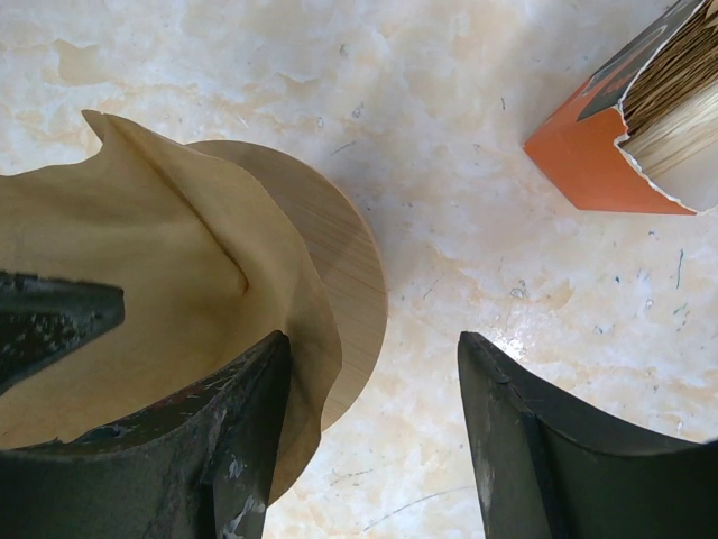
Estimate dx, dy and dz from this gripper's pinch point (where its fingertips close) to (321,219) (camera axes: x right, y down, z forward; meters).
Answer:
(-0.019, -0.039, 0.026)

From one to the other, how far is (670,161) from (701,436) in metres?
0.201

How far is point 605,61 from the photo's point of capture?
28.7 cm

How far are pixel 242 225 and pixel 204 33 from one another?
0.248 meters

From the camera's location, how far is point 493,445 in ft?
0.336

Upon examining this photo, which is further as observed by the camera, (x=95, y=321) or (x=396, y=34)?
(x=396, y=34)

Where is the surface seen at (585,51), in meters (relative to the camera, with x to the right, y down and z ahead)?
(0.139, -0.134, 0.288)

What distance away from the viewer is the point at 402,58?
30.3 cm

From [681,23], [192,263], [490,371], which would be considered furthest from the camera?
[681,23]

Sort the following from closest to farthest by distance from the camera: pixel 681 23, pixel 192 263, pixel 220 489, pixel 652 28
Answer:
pixel 220 489, pixel 192 263, pixel 681 23, pixel 652 28

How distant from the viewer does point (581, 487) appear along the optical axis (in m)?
0.057

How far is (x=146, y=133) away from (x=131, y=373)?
82 millimetres

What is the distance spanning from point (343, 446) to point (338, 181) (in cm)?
18.0

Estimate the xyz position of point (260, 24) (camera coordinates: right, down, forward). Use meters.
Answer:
(-0.062, -0.156, 0.313)

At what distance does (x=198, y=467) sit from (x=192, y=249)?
86 mm

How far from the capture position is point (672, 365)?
0.984ft

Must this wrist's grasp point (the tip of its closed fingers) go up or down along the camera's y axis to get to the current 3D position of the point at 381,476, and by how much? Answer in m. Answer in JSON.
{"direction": "down", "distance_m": 0.122}

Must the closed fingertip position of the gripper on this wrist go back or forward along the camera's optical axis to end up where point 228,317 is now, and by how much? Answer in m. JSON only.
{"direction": "forward", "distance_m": 0.019}

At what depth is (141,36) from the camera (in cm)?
32.4

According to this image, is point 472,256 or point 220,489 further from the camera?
point 472,256

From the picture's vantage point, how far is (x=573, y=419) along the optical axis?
0.078 m

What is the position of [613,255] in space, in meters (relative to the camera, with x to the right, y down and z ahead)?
(0.162, -0.009, 0.298)

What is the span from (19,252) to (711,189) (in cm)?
22.7

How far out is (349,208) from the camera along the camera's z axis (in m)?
0.173

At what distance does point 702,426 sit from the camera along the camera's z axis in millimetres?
301

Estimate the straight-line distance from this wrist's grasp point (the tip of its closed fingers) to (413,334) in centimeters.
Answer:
17.6
